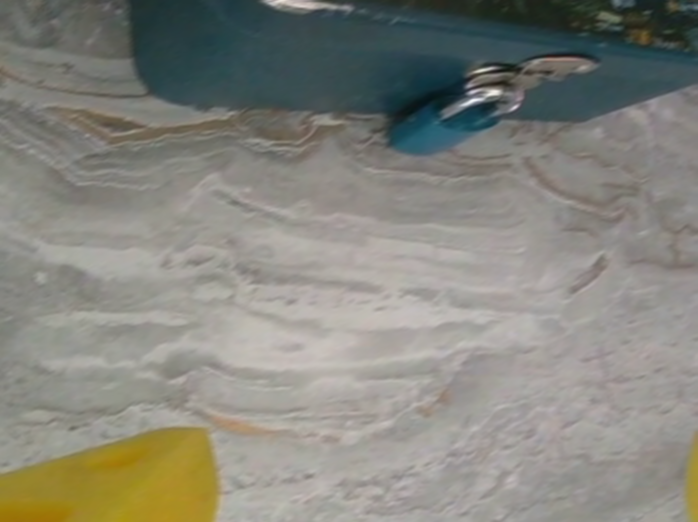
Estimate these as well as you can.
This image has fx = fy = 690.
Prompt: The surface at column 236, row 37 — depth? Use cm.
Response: about 13.4cm

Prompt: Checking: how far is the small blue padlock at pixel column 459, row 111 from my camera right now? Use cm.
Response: about 18.6cm

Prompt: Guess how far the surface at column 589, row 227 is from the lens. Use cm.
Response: about 24.9cm

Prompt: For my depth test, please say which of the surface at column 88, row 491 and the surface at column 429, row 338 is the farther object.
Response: the surface at column 429, row 338

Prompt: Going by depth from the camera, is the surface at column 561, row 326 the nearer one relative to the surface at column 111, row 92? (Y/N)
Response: N

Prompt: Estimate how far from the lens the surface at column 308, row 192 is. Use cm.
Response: about 19.8cm

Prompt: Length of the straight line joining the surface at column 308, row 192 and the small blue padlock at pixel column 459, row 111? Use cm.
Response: about 4.8cm

